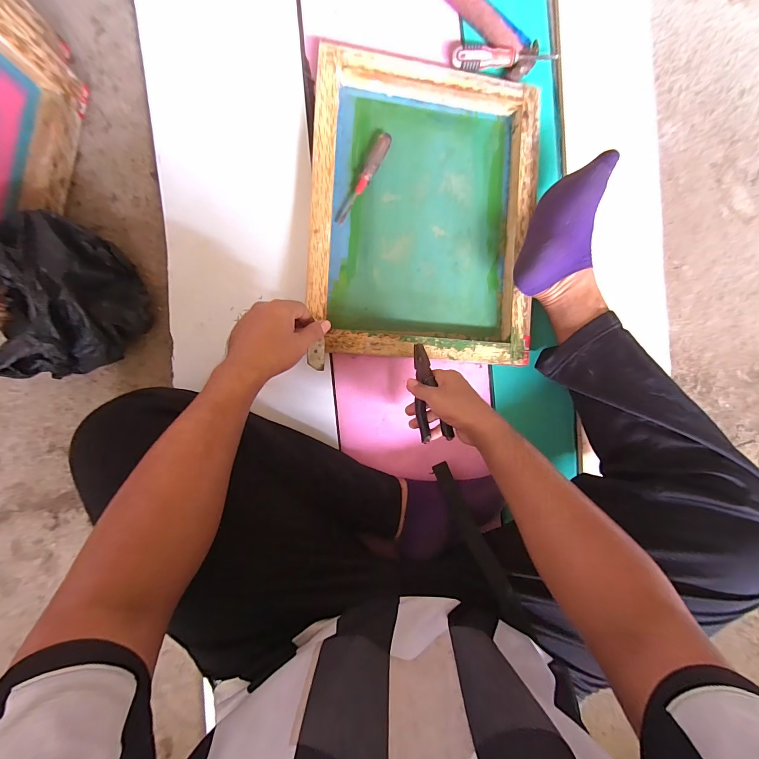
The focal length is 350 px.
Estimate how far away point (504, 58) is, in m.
0.58
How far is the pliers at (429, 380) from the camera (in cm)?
51.6
